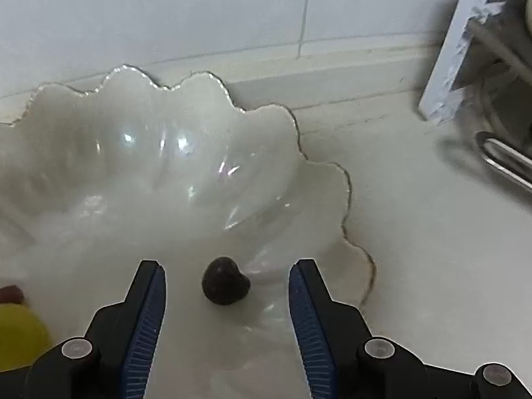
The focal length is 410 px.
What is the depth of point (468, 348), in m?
0.227
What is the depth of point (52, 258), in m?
0.265
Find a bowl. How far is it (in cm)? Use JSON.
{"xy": [130, 170], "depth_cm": 30.4}
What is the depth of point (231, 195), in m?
0.285
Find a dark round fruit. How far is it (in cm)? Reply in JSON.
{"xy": [226, 287], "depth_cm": 23.7}
